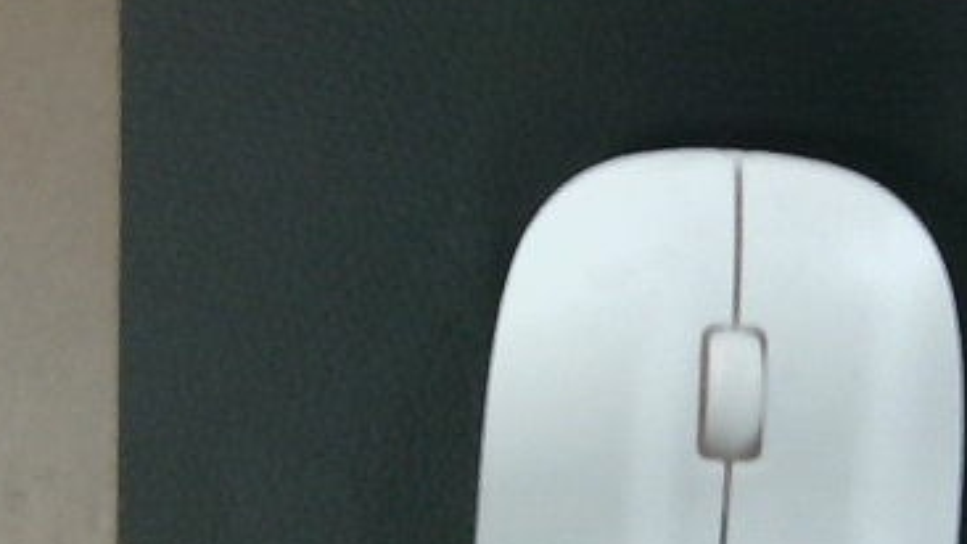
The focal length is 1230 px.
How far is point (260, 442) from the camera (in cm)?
16.4
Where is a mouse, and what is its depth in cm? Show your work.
Location: (722, 460)
Opposite edges: (478, 496), (958, 517)
Span in the image = √((958 − 478)² + (517 − 496)²) = 480 px
Physical span ≈ 5.7 cm
Depth = focal length × physical span / span in the image = 1230 × 5.7 / 480 = 14.6 cm
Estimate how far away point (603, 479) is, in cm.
14.3
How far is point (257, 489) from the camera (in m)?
0.165
